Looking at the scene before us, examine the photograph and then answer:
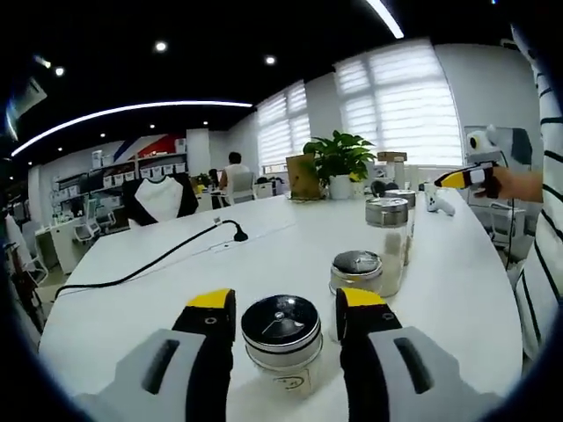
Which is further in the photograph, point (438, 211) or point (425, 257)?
point (438, 211)

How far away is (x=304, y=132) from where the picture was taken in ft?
10.218

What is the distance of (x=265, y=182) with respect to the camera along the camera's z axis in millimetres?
3498

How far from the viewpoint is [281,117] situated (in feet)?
11.346

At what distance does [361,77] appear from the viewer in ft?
6.680

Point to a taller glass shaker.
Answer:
(387, 243)

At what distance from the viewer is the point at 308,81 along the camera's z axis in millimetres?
2690

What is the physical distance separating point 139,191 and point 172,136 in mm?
4454

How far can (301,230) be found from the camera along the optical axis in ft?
1.676

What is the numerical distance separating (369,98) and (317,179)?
2048mm

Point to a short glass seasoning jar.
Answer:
[281, 341]

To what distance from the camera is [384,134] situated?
2068mm

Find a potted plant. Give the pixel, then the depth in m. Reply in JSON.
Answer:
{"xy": [339, 164], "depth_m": 0.883}

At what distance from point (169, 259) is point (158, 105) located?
11.653 ft

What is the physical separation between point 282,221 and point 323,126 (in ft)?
8.432

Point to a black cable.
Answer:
(154,262)

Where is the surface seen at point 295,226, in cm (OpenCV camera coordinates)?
(2.2, 5.2, 55.2)

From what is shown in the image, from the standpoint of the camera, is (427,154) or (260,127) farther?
(260,127)

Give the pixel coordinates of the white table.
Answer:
[132, 290]

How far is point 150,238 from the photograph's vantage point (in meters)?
0.519

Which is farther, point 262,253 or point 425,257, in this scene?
point 262,253

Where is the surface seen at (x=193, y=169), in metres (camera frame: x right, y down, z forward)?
(-2.489, -1.046, 4.347)
